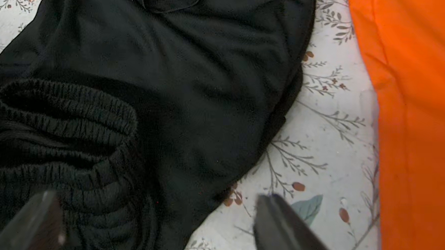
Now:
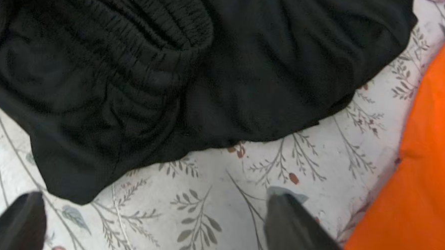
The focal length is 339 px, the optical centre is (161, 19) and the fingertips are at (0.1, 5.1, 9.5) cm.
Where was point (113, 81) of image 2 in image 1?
[82, 222]
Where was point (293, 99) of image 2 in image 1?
[241, 119]
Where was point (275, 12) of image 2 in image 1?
[194, 54]
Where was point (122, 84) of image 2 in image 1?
[88, 219]
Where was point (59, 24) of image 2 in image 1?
[13, 206]
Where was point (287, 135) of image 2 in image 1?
[265, 150]
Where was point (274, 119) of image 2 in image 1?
[237, 148]
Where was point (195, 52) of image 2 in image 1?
[123, 147]
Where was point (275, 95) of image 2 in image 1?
[228, 125]
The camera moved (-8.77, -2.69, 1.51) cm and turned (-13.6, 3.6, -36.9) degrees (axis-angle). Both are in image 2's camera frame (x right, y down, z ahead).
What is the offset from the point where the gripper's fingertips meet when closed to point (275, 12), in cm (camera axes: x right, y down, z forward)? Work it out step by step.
In image 1: (194, 54)
Lens distortion: small
With the camera's turn undone = (194, 54) rotated by (13.6, -3.6, 36.9) degrees = (172, -15)
Parallax in x = 172 − 275 = -103 px
Pixels from centre = 172 − 161 = 11 px
Depth = (focal length × move right − pixels from centre × move ahead) ÷ parallax = (339 × (-8.77) − 11 × 1.51) ÷ (-103) = (-2973.03 − 16.61) ÷ (-103) = -2989.64 ÷ (-103) = 29.0 cm
Right of the camera = (x − centre x) × depth ÷ focal length = (275 − 161) × 29.0 ÷ 339 = 9.8 cm
Down from the camera = (y − centre y) × depth ÷ focal length = (12 − 19) × 29.0 ÷ 339 = -0.6 cm
From the fingertips = (right, down, depth) − fingertips = (9.8, -0.6, 29.0) − (0.1, 5.1, 9.5) = (9.7, -5.7, 19.5) cm
Between the fingers? no
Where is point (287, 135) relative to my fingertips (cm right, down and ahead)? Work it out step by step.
In image 1: (265, 150)
Lens distortion: small
With the camera's turn undone = (265, 150) rotated by (13.6, -3.6, 36.9) degrees = (170, 94)
Parallax in x = 170 − 287 = -117 px
Pixels from centre = 170 − 161 = 9 px
Depth = (focal length × move right − pixels from centre × move ahead) ÷ parallax = (339 × (-8.77) − 9 × 1.51) ÷ (-117) = (-2973.03 − 13.59) ÷ (-117) = -2986.62 ÷ (-117) = 25.5 cm
Right of the camera ≈ 9.5 cm
Down from the camera ≈ 8.1 cm
From the fingertips = (right, down, depth) − fingertips = (9.5, 8.1, 25.5) − (0.1, 5.1, 9.5) = (9.4, 3.0, 16.0) cm
Between the fingers? no
